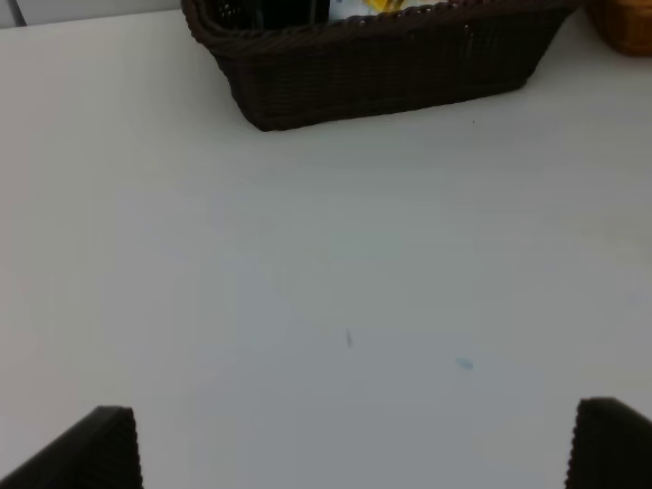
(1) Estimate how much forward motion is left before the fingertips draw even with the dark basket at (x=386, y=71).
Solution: 42 centimeters
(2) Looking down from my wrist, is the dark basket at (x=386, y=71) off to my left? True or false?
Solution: false
